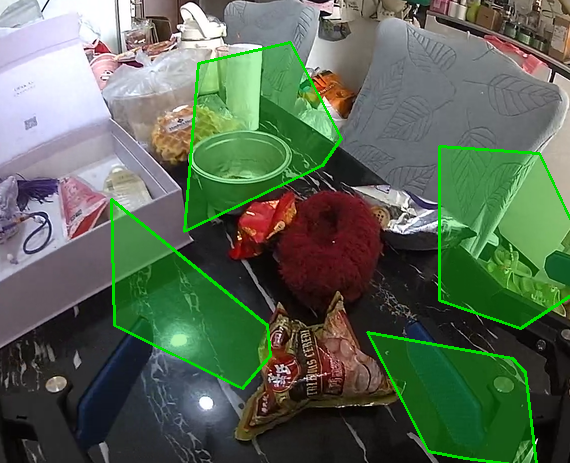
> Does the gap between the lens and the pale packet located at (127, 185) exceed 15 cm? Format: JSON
{"result": true}
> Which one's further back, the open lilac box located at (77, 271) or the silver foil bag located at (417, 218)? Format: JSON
{"result": "silver foil bag"}
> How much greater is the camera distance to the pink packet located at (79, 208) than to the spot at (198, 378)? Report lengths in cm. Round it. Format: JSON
{"result_cm": 8}
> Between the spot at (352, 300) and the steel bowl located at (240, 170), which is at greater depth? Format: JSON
{"result": "steel bowl located at (240, 170)"}
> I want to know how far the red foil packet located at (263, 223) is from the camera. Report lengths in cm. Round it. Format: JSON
{"result_cm": 23}
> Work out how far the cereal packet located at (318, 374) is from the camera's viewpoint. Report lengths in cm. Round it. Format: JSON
{"result_cm": 14}
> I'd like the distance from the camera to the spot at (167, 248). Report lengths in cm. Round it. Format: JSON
{"result_cm": 25}
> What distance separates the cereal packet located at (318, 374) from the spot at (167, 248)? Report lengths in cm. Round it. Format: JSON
{"result_cm": 17}
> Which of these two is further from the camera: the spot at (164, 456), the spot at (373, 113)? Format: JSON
{"result": "spot at (373, 113)"}
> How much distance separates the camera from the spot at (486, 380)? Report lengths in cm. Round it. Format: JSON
{"result_cm": 7}
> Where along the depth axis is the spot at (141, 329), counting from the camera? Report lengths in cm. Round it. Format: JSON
{"result_cm": 9}
